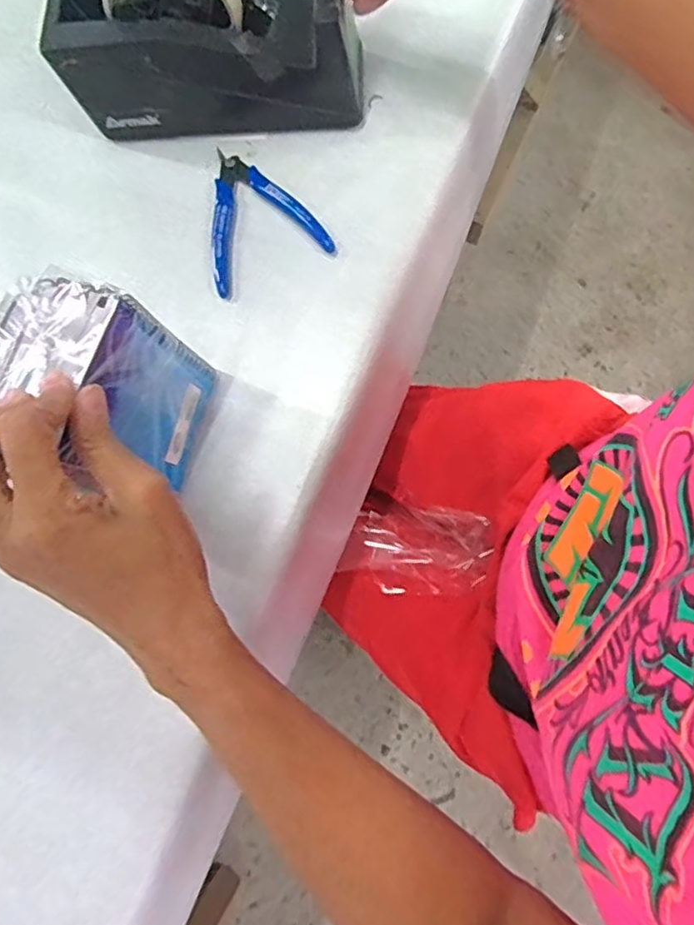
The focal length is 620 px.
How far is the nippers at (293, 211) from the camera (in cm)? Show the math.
Edges: (221, 151), (221, 299)
Physical span ≈ 11.0 cm
Span in the image = 299 − 151 = 148 px
Depth = focal length × physical span / span in the image = 620 × 11.0 / 148 = 46.1 cm
